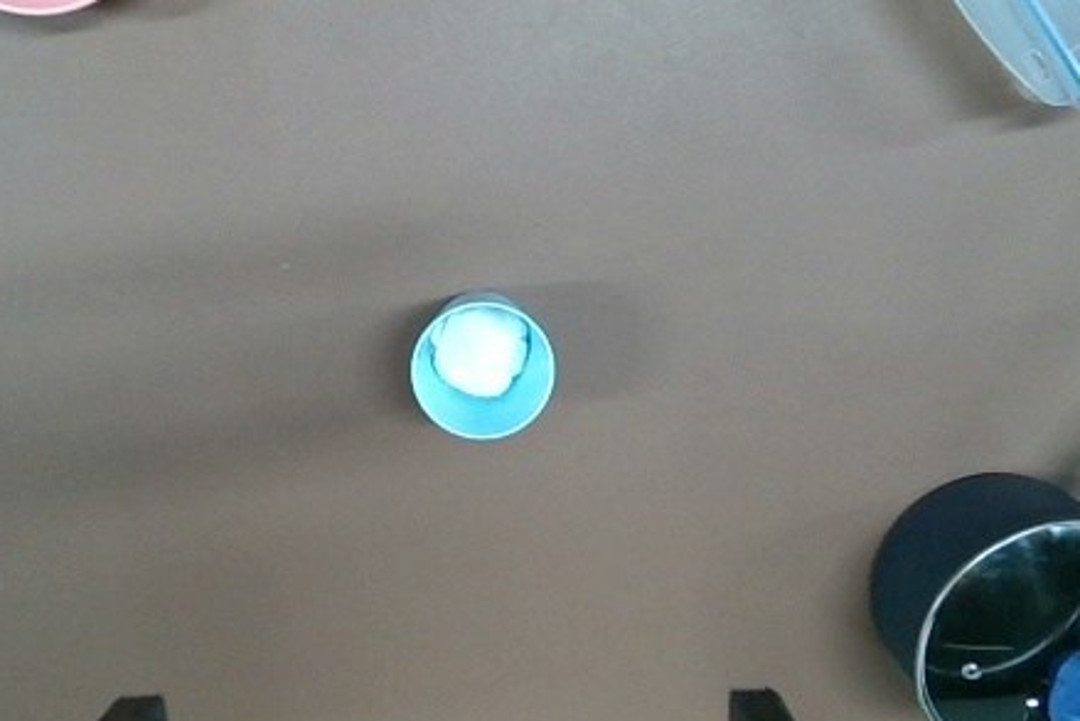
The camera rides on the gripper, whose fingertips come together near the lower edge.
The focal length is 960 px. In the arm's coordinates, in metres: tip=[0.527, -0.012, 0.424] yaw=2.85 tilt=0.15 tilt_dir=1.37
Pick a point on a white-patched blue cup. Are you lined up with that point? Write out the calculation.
White-patched blue cup: at (483, 367)
Going straight down, the gripper lands at: (479, 274)
Gap right in the image: about 0.002 m
Gap up in the image: about -0.054 m
Image right, in the arm's axes = (cos(yaw), sin(yaw)) = (cos(2.85), sin(2.85)) = (-0.958, 0.287)
Image up, in the arm's axes = (-sin(yaw), cos(yaw)) = (-0.287, -0.958)
Move = gap right * image right + gap up * image up = 0.002 * (-0.958, 0.287) + (-0.054) * (-0.287, -0.958) = (0.014, 0.052) m
Target = tip + move = (0.527, -0.012) + (0.014, 0.052) = (0.541, 0.040) m
Length of the move = sqrt(0.014^2 + 0.052^2) = 0.054 m
Lined up (within 0.02 m)? 0.054 >= 0.02, so no
